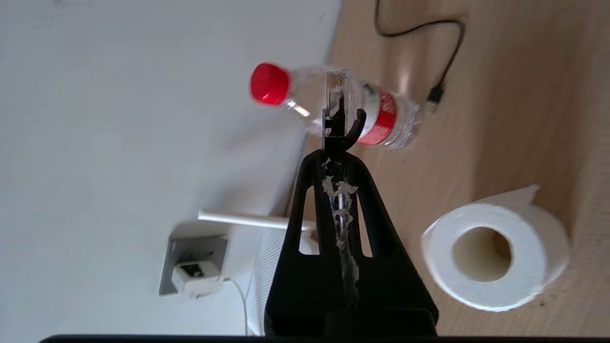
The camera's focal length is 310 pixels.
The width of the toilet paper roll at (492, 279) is 3.0 in.
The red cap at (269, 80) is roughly 1.2 in across.
